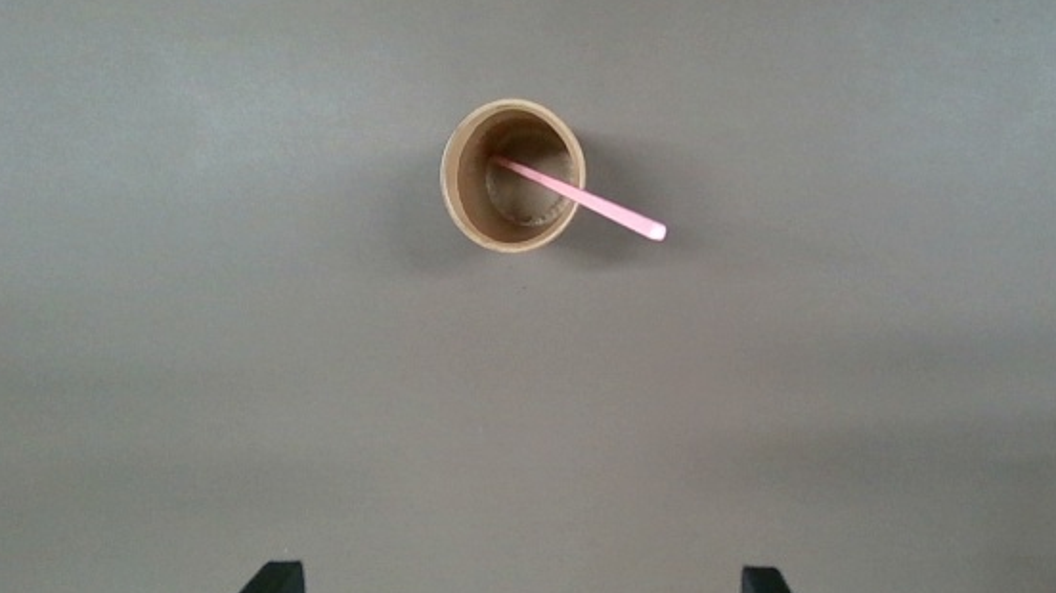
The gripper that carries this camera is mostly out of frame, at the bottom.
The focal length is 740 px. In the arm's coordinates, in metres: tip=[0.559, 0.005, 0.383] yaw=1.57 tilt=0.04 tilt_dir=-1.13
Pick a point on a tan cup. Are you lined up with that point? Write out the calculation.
Tan cup: at (525, 213)
Spot straight below the gripper: (579, 323)
Error right in the image: about -0.037 m
Error up in the image: about 0.081 m
Image right, in the arm's axes = (cos(yaw), sin(yaw)) = (cos(1.57), sin(1.57)) = (0.001, 1.000)
Image up, in the arm's axes = (-sin(yaw), cos(yaw)) = (-1.000, 0.001)
Move = error right * image right + error up * image up = -0.037 * (0.001, 1.000) + 0.081 * (-1.000, 0.001) = (-0.081, -0.037) m
New position = tip + move = (0.559, 0.005) + (-0.081, -0.037) = (0.478, -0.032) m
Length of the move = sqrt((-0.081)^2 + (-0.037)^2) = 0.089 m
Lined up (within 0.02 m)? 0.089 >= 0.02, so no
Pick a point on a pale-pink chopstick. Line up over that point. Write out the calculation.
Pale-pink chopstick: at (601, 205)
Spot straight below the gripper: (579, 323)
Error right in the image: about 0.017 m
Error up in the image: about 0.084 m
Image right, in the arm's axes = (cos(yaw), sin(yaw)) = (cos(1.57), sin(1.57)) = (0.001, 1.000)
Image up, in the arm's axes = (-sin(yaw), cos(yaw)) = (-1.000, 0.001)
Move = error right * image right + error up * image up = 0.017 * (0.001, 1.000) + 0.084 * (-1.000, 0.001) = (-0.084, 0.017) m
New position = tip + move = (0.559, 0.005) + (-0.084, 0.017) = (0.475, 0.022) m
Length of the move = sqrt((-0.084)^2 + 0.017^2) = 0.086 m
Lined up before moving (within 0.02 m)? 0.086 >= 0.02, so no
